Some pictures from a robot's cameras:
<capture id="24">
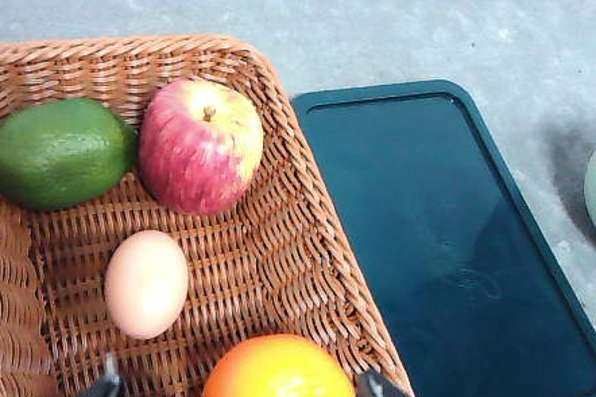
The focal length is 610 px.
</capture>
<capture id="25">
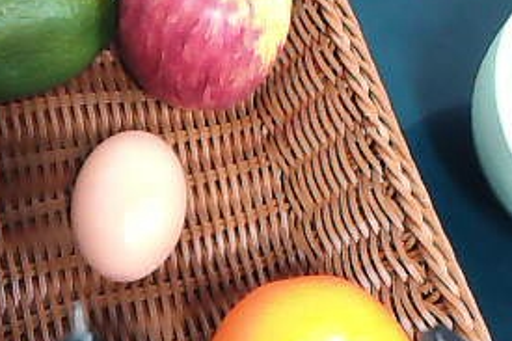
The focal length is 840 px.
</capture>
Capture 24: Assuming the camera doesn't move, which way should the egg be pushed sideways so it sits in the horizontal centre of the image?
right
